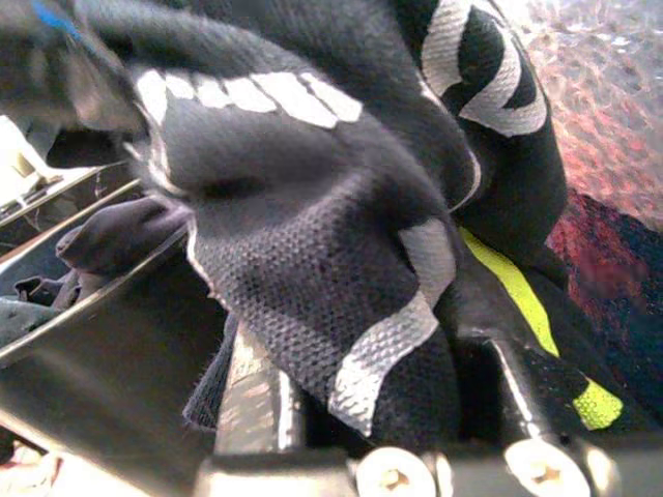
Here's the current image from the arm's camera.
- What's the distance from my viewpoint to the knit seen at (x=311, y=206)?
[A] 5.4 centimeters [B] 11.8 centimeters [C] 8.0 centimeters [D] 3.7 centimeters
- [A]
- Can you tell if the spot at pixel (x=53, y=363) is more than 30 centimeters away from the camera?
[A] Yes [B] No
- [B]
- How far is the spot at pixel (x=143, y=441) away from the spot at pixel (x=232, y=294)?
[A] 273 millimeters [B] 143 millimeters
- [A]
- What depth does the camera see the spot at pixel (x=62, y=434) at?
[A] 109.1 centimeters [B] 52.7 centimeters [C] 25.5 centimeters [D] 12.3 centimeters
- [C]
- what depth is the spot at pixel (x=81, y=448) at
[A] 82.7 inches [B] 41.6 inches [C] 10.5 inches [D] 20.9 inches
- [C]
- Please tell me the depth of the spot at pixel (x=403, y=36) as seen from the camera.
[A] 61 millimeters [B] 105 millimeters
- [A]
